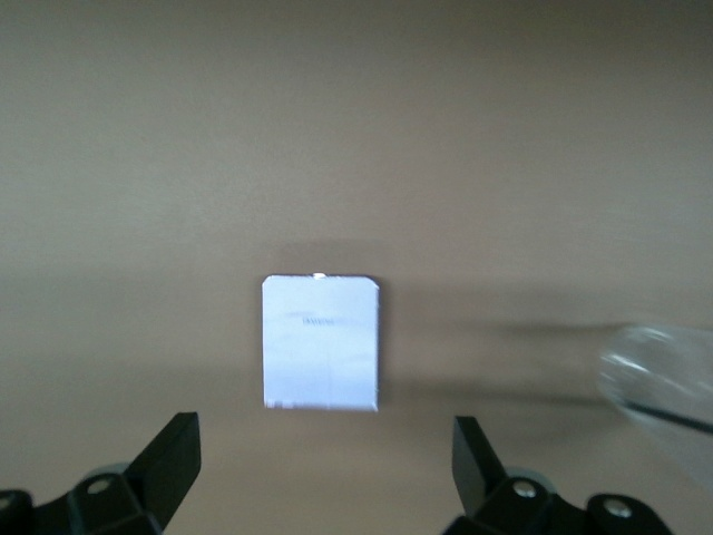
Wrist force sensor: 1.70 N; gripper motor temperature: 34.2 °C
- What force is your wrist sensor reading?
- 1.70 N
- Where along the depth axis is the spot @ (321, 343), counting from the camera? Give it in cm. Round it.
- 27 centimeters
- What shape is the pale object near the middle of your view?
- It is roughly a rectangle with slightly cut-off top corners.
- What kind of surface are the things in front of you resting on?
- A plain, smooth beige-grey surface
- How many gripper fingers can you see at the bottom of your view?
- I can see two gripper fingers.
- What depth does the camera see point (353, 126) at? Give it in cm. Round it.
- 28 centimeters
